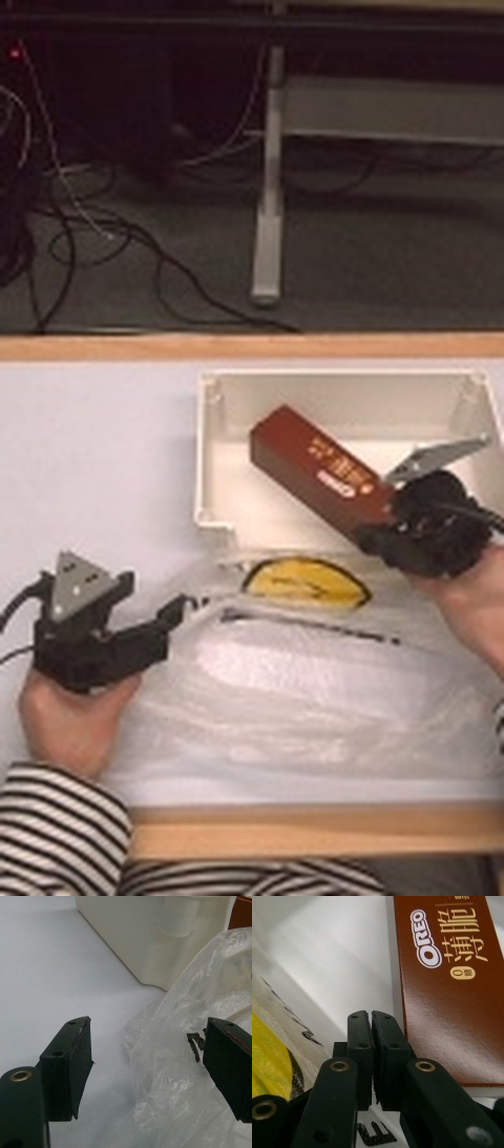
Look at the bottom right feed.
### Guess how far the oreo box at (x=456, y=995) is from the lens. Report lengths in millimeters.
107 millimeters.

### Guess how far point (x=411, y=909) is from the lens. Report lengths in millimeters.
139 millimeters.

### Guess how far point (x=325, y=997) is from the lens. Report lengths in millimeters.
166 millimeters.

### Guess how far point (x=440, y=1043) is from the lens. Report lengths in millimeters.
92 millimeters.

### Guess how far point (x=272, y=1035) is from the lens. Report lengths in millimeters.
102 millimeters.

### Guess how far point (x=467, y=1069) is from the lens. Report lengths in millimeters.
89 millimeters.

